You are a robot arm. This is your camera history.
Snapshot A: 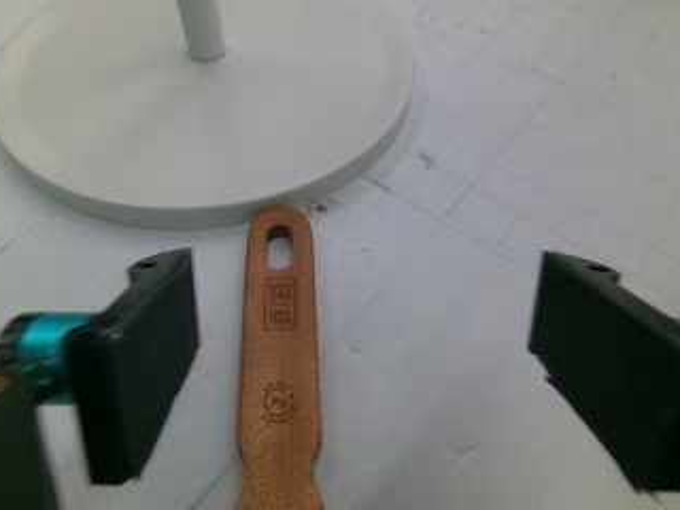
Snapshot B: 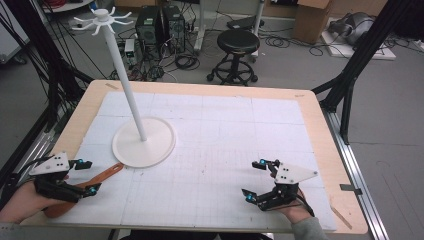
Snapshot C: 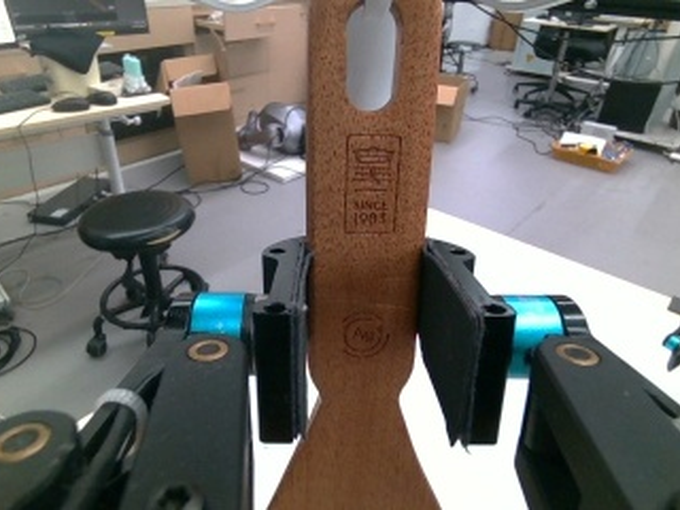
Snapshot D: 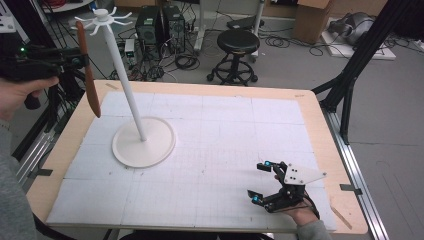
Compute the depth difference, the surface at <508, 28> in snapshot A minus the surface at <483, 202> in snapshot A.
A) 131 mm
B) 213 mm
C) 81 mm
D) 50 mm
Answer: C)
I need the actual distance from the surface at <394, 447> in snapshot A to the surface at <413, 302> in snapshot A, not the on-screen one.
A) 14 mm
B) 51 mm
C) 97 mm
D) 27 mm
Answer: B)
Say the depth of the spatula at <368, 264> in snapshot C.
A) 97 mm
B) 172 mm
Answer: A)
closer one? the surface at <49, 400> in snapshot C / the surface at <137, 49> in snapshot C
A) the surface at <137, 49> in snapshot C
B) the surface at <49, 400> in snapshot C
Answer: B)
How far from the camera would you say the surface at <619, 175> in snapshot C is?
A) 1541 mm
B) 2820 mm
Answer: B)
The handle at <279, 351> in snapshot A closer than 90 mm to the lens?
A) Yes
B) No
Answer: B)
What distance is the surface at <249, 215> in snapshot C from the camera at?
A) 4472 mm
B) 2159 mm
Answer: B)
